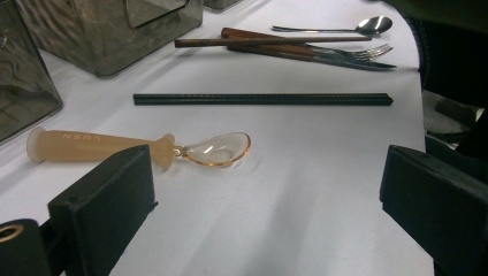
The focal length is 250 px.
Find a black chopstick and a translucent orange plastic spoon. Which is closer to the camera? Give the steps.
Black chopstick: at (375, 99), depth ≈ 23.8 cm
Translucent orange plastic spoon: at (53, 145), depth ≈ 14.2 cm
Depths: 14.2 < 23.8
Answer: translucent orange plastic spoon
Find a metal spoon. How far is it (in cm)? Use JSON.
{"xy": [373, 25], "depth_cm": 34.9}
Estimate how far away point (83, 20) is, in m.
0.173
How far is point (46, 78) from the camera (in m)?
0.162
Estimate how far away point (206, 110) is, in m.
0.199
